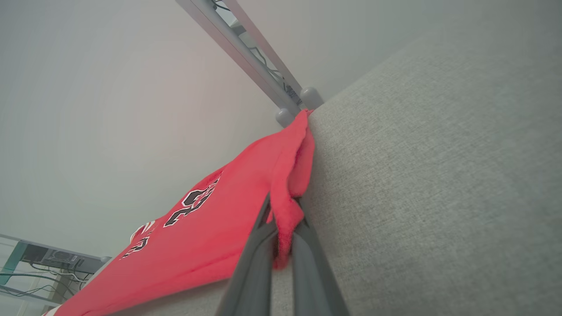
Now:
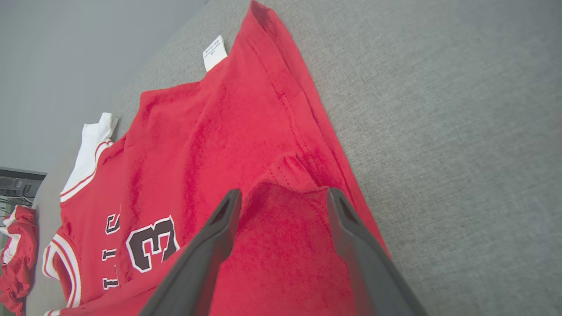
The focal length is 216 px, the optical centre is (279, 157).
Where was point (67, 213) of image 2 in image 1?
out of view
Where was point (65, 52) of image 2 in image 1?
[139, 157]
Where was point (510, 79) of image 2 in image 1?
out of view
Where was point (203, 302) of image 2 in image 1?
on the gripper
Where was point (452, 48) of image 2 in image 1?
out of view
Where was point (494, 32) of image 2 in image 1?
out of view
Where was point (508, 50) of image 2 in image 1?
out of view
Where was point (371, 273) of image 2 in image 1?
on the gripper
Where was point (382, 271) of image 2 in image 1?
on the gripper
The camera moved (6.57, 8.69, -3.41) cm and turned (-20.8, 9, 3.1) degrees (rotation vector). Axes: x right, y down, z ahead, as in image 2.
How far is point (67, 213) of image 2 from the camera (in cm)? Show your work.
Same point in image 1: out of view, so can't triangulate
Depth by eye ≈ 29.3 cm
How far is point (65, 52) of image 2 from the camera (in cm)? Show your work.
Same point in image 1: (139, 157)
Lens distortion: too large to triangulate
Depth by eye ≈ 45.9 cm
